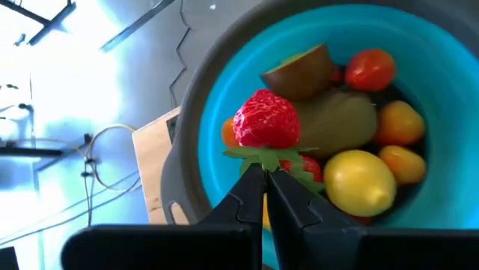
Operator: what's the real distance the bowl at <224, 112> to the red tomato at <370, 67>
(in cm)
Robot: Approximately 11.1 centimetres.
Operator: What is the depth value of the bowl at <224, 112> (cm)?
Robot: Looks like 20.1 centimetres.
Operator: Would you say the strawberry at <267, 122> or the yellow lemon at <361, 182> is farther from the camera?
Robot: My answer is the yellow lemon.
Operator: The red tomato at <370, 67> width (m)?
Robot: About 0.032 metres across.
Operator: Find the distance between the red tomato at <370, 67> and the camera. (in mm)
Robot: The depth is 160 millimetres.
